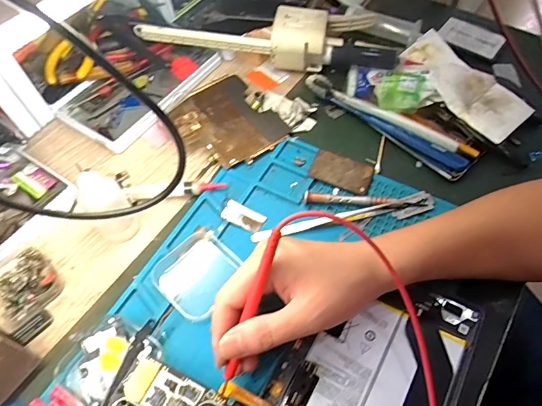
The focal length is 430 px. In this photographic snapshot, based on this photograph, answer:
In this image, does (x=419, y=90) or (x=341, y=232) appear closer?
(x=341, y=232)

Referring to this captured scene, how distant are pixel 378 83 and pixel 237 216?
0.219m

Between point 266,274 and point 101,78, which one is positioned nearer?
point 266,274

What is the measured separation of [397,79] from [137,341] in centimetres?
36.6

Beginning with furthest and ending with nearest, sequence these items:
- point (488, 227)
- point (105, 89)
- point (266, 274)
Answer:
point (105, 89) → point (488, 227) → point (266, 274)

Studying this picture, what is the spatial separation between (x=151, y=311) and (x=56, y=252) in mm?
115

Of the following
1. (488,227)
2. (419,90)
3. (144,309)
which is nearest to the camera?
(488,227)

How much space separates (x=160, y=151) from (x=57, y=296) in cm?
17.1

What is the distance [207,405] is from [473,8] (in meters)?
0.528

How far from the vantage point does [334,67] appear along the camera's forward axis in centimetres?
50.9

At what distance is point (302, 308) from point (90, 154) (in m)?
0.308

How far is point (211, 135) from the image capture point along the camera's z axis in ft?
1.476

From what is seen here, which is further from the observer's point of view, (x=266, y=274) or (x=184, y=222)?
(x=184, y=222)

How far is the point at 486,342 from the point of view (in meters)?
0.324

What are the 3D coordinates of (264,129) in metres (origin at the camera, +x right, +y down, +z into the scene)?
(-0.007, -0.080, 0.461)

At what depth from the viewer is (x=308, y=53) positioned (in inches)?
18.62

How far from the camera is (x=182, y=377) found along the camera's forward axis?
0.315m

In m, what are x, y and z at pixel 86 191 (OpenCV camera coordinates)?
(-0.148, -0.010, 0.355)

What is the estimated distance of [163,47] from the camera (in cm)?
52.3

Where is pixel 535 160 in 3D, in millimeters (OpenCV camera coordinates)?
(270, -43, 414)

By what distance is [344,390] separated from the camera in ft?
1.021

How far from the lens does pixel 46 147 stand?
18.67 inches

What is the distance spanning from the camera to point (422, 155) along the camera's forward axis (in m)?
0.425
